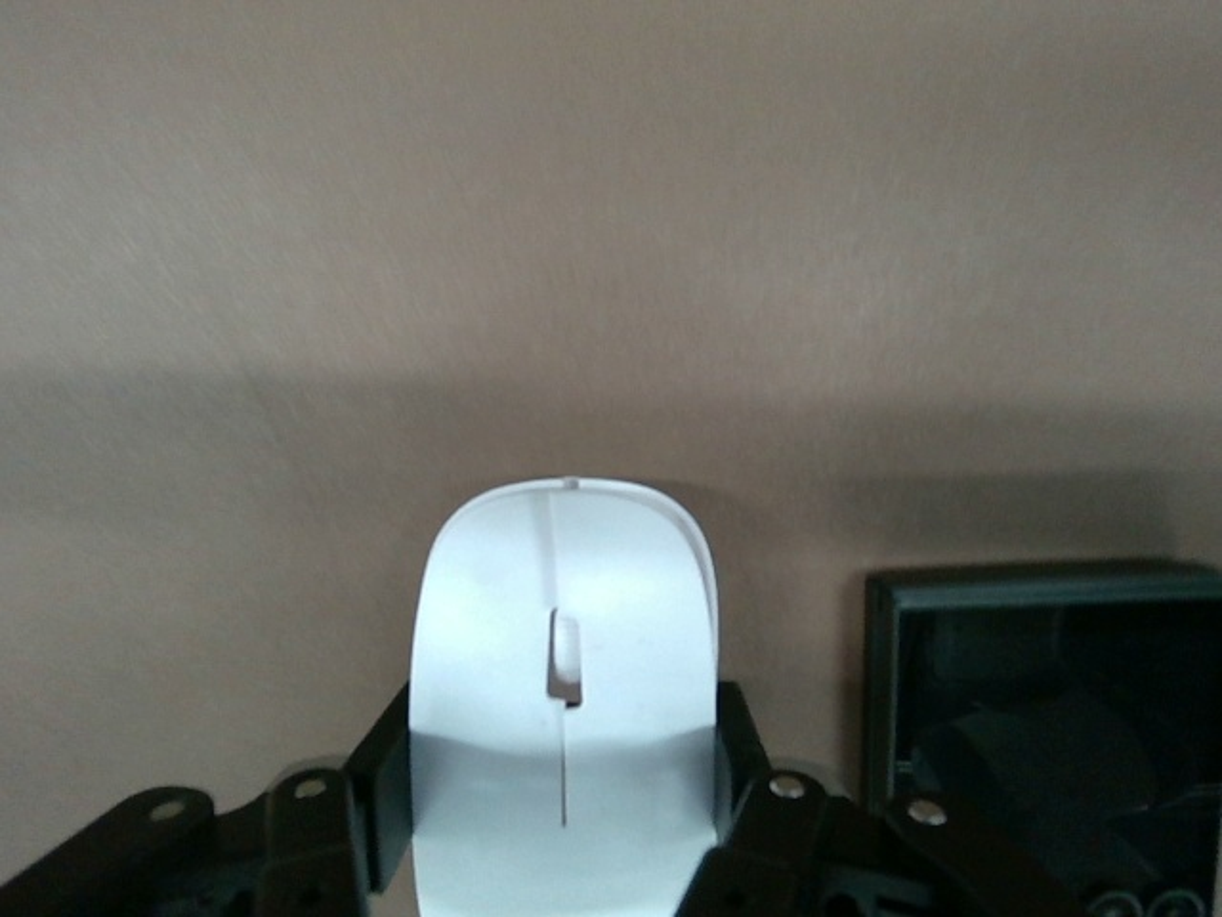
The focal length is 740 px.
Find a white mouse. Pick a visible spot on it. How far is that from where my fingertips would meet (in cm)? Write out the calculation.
Where the fingertips would meet: pixel (570, 746), depth ≈ 16.4 cm
White mouse: pixel (562, 721), depth ≈ 12.9 cm
Forward = object depth − fingertip depth = 12.9 − 16.4 = -3.5 cm
Right of the fingertips ≈ 0.1 cm
Down from the fingertips ≈ -1.8 cm
Straight-line distance = √(forward² + right² + down²) = √((-3.5)² + 0.1² + (-1.8)²) = 3.9 cm
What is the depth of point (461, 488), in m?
0.153
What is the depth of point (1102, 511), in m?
0.158
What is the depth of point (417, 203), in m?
0.146
